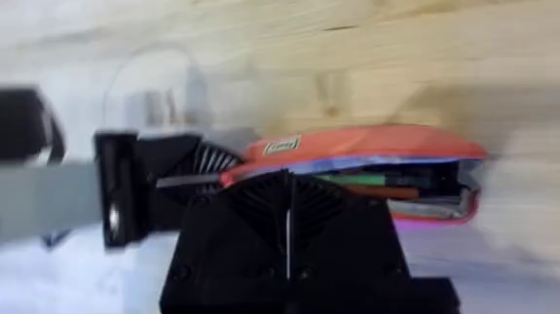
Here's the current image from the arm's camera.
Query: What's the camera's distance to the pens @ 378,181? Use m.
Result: Somewhere near 0.314 m.
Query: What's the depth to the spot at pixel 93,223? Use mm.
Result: About 279 mm from the camera.
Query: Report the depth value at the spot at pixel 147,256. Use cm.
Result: Estimated at 46.6 cm.
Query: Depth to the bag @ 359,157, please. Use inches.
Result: Roughly 10.5 in from the viewpoint.
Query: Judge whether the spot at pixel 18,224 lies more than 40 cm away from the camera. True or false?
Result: false
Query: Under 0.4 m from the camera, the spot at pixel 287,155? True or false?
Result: true
